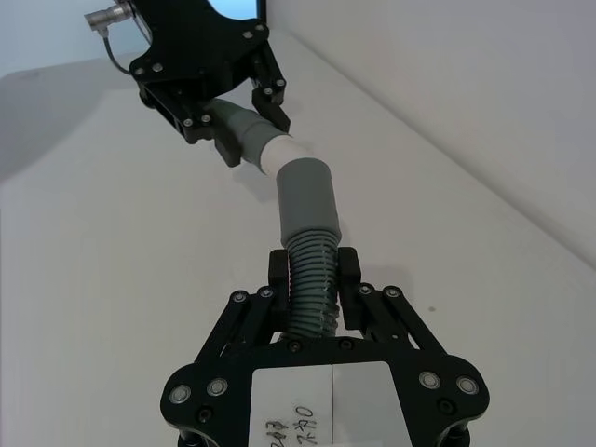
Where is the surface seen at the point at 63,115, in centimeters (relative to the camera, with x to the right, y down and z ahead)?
(-33.4, -15.3, 51.3)

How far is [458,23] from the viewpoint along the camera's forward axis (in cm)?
35.4

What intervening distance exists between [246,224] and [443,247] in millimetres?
197

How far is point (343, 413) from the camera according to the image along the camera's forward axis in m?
0.10

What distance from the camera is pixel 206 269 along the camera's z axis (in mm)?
336

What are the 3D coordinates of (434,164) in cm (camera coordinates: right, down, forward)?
(15.6, -6.8, 42.3)

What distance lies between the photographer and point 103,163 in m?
0.44

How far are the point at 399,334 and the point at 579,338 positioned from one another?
0.863 ft

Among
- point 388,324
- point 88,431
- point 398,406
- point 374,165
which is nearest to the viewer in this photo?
point 398,406

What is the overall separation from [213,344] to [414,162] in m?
0.36

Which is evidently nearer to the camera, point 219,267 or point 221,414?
point 221,414

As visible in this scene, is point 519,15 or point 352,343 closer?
point 352,343

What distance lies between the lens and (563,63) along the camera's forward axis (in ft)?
0.94

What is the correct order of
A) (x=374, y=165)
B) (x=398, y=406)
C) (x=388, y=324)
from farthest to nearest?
(x=374, y=165)
(x=388, y=324)
(x=398, y=406)

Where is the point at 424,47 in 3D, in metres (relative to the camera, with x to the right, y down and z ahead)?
(0.138, -0.195, 0.403)

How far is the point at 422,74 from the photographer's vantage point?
1.378ft

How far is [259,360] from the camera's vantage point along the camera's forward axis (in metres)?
0.12

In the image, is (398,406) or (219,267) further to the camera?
(219,267)

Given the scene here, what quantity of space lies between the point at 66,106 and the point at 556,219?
63.2 cm

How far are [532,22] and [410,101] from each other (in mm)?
170

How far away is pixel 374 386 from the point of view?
103 millimetres

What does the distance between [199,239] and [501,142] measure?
1.036ft

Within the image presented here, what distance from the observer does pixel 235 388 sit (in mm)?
107
